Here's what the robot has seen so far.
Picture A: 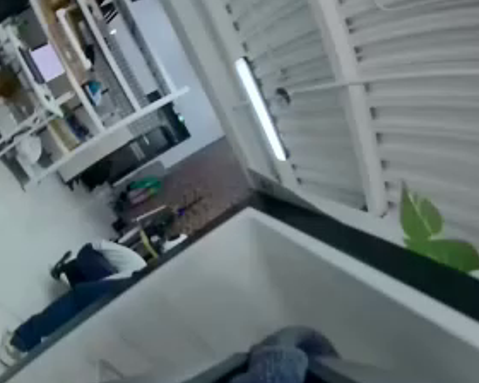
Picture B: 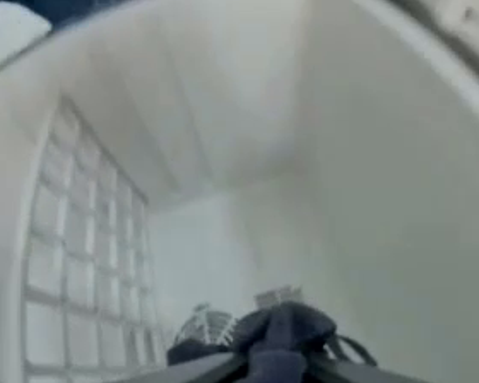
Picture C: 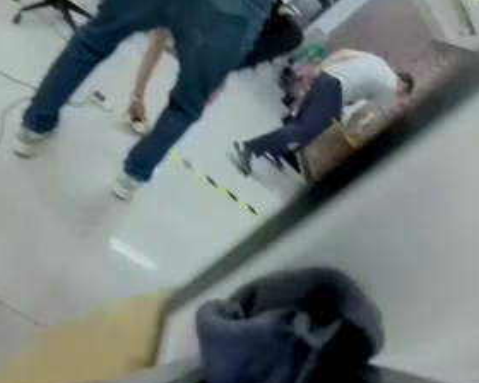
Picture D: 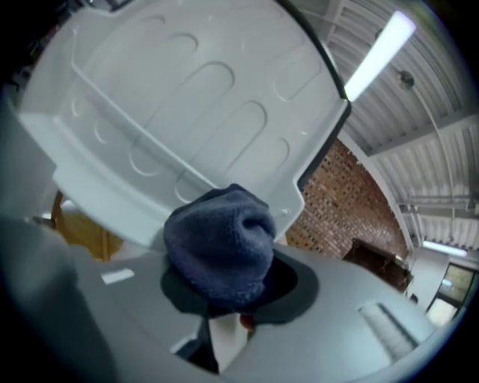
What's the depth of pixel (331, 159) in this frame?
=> Roughly 150 cm from the viewpoint.
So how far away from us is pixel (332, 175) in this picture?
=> Depth: 148 cm.
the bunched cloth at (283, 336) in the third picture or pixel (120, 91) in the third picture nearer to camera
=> the bunched cloth at (283, 336) in the third picture
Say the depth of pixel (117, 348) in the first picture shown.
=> Depth: 20 cm.
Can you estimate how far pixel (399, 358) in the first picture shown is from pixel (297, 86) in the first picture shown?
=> I'd say 296 cm.
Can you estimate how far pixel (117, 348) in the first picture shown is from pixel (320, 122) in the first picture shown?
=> Around 285 cm.
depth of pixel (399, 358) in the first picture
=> Maybe 10 cm.
